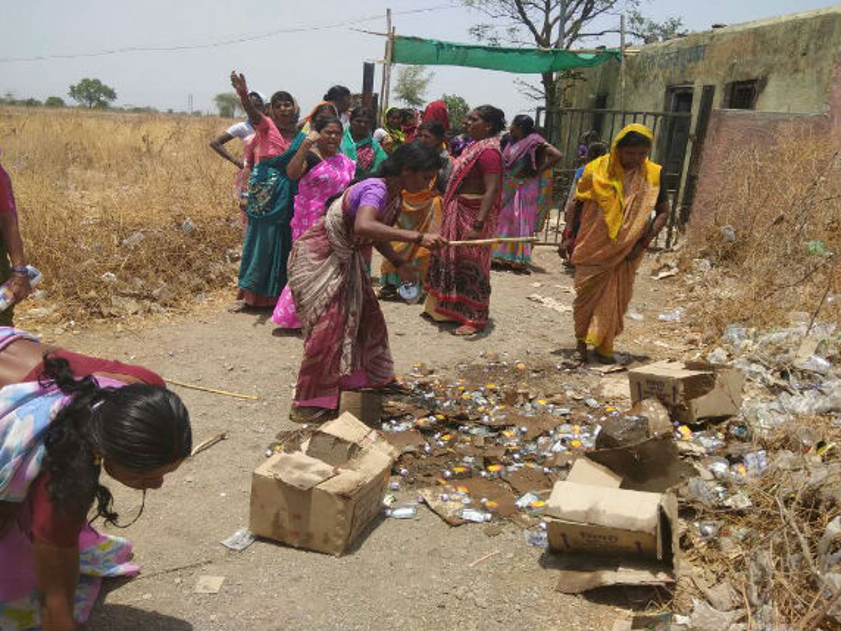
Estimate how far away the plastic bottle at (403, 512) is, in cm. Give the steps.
Endpoints: (384, 515), (417, 510)
Real size ~ 14.8 cm
Apparent size = sqrt((417 - 384)**2 + (515 - 510)**2) = 33 px
Focal length ~ 660 px
Depth = focal length * real size / apparent size = 660 * 14.8 / 33 = 296.0 cm
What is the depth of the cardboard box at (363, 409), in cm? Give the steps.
Endpoints: (338, 408), (383, 408)
Real size ~ 25.1 cm
Apparent size = 383 - 338 = 45 px
Depth = focal length * real size / apparent size = 660 * 25.1 / 45 = 368.1 cm
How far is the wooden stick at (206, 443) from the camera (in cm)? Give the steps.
Endpoints: (191, 453), (227, 433)
Real size ~ 22.1 cm
Apparent size = sqrt((227 - 191)**2 + (453 - 433)**2) = 41 px
Depth = focal length * real size / apparent size = 660 * 22.1 / 41 = 355.8 cm
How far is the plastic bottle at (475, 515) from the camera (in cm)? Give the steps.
Endpoints: (458, 514), (492, 515)
Real size ~ 15.3 cm
Apparent size = sqrt((492 - 458)**2 + (515 - 514)**2) = 34 px
Depth = focal length * real size / apparent size = 660 * 15.3 / 34 = 297.0 cm
